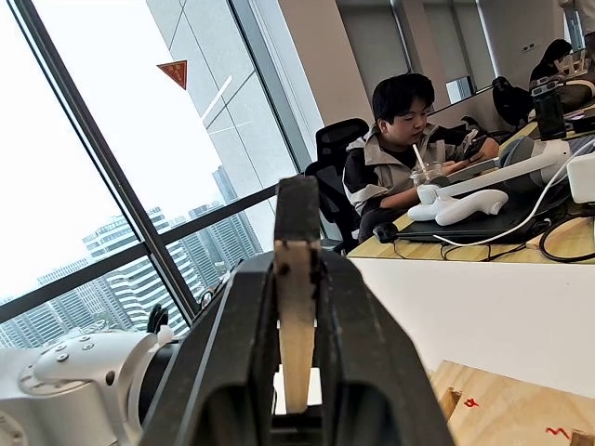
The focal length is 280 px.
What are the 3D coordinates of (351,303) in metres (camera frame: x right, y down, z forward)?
(0.013, 0.015, 0.067)

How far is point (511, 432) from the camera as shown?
20.5 cm

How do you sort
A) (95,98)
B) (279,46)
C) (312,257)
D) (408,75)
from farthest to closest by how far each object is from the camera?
(279,46) → (95,98) → (408,75) → (312,257)

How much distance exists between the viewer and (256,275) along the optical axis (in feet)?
0.25

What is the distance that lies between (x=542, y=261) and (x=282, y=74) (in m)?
1.74

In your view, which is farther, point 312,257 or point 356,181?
point 356,181

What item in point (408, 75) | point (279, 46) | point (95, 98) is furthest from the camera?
point (279, 46)

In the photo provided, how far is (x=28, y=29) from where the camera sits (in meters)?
1.18

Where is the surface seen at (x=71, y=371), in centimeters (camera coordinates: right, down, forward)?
(-13.3, 7.8, 16.6)

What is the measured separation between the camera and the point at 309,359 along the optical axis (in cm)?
10.2

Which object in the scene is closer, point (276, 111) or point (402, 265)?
point (402, 265)

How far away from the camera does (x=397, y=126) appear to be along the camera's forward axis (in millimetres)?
1112

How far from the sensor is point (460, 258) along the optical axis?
0.52m

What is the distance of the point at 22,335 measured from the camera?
1238mm

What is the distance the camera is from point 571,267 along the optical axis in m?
0.37

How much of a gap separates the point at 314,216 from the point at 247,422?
0.171ft

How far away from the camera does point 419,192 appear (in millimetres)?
726

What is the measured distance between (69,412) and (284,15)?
6.326 feet

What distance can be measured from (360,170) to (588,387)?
3.384 feet

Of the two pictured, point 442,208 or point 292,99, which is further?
point 292,99

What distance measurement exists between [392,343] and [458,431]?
23.2 centimetres

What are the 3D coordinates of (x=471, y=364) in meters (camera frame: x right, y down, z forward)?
(0.186, 0.133, 0.301)

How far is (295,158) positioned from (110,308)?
4.623 ft
